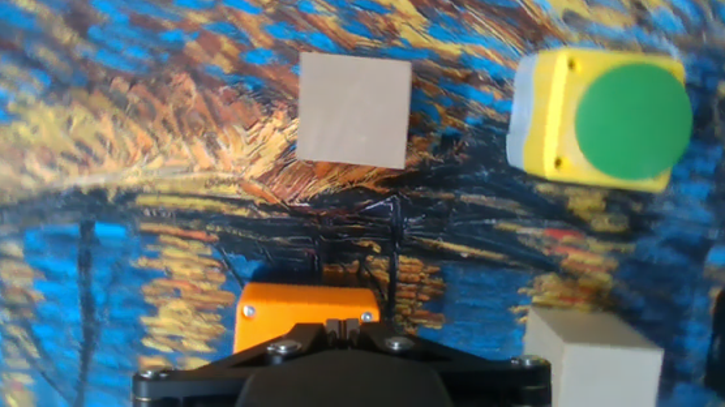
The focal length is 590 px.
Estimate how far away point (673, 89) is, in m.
0.297
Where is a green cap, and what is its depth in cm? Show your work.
Position in the image: (634, 106)
Edges: (575, 121), (691, 121)
Size in the image = 691 − 575 = 116 px
True size ≈ 5.9 cm
Distance = focal length × true size ÷ size in the image = 590 × 5.9 ÷ 116 = 30.0 cm
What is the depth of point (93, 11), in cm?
35.8
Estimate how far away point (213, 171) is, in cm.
37.1
